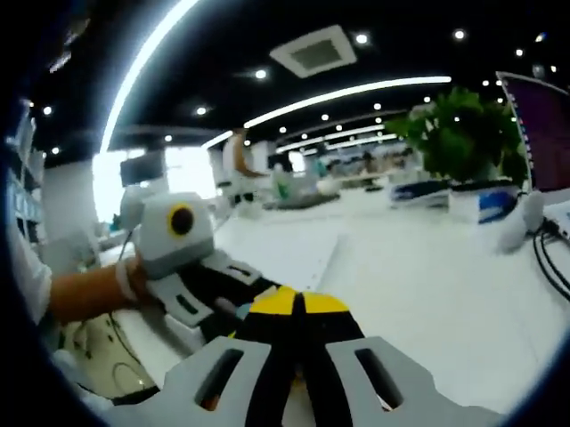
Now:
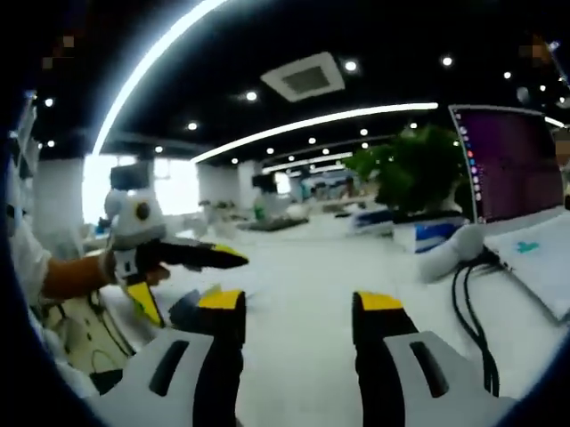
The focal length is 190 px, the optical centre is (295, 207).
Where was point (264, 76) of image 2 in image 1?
[272, 52]
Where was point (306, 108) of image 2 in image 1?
[318, 85]
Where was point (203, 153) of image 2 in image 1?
[214, 137]
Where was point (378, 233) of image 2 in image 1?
[427, 205]
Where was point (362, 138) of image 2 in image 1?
[376, 113]
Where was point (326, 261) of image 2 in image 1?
[388, 236]
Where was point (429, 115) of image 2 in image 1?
[443, 88]
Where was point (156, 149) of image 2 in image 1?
[165, 139]
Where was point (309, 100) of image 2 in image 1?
[320, 76]
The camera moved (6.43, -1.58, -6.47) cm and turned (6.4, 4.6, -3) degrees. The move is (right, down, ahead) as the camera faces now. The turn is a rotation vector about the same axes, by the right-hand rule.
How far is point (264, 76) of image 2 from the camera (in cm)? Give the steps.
Same point in image 1: (272, 52)
Lens distortion: too large to triangulate
Depth by eye ~ 216.5 cm
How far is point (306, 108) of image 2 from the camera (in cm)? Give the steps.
Same point in image 1: (318, 85)
Lens distortion: too large to triangulate
Depth by eye ~ 367.1 cm
